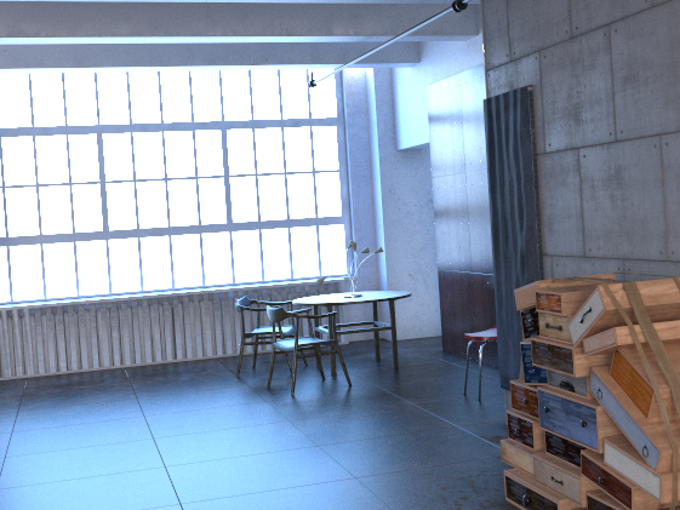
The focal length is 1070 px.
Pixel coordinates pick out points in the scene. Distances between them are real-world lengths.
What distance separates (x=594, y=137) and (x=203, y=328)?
26.8ft

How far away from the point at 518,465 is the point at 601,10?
2728mm

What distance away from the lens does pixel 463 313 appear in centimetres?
1195

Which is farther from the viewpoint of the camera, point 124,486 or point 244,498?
point 124,486

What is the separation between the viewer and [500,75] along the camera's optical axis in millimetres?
7832

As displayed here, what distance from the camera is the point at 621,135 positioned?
6129 millimetres

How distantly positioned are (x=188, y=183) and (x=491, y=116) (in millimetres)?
6749

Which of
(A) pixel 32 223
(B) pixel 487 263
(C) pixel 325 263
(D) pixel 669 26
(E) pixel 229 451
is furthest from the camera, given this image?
(C) pixel 325 263

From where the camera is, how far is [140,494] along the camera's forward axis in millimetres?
7037

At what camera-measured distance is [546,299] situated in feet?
17.9

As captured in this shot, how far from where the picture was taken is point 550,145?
7.07m

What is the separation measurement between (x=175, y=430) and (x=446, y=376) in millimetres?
2988

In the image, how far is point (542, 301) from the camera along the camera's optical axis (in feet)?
18.1

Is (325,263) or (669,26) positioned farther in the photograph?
(325,263)

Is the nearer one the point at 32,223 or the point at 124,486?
the point at 124,486

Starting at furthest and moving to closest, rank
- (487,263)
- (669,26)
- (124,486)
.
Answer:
(487,263)
(124,486)
(669,26)

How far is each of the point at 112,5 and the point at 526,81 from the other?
14.8 ft

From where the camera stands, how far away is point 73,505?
6.91 m

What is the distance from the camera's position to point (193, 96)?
45.8ft

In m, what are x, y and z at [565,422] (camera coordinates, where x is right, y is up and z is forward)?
(1.16, -0.86, 5.44)

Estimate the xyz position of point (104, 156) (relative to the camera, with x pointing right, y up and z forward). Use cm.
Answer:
(-290, 123, 1374)

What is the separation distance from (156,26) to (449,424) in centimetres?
468

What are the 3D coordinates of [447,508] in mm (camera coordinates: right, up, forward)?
(615, -1436, 6088)
